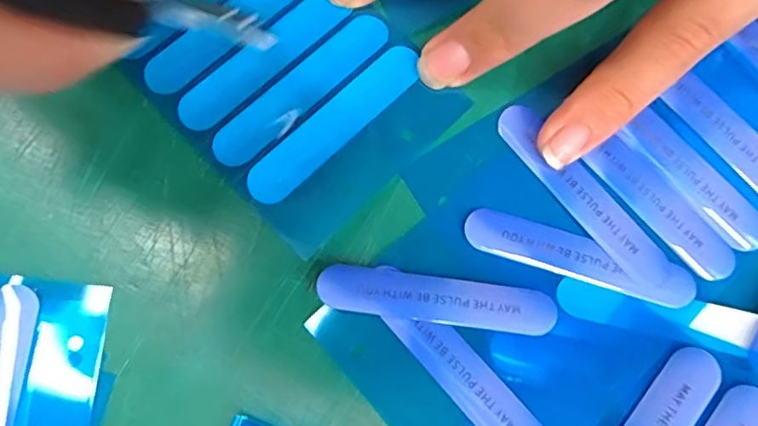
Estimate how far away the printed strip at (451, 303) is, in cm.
12.7
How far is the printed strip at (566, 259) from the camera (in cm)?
13.0
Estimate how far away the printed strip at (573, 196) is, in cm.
13.5
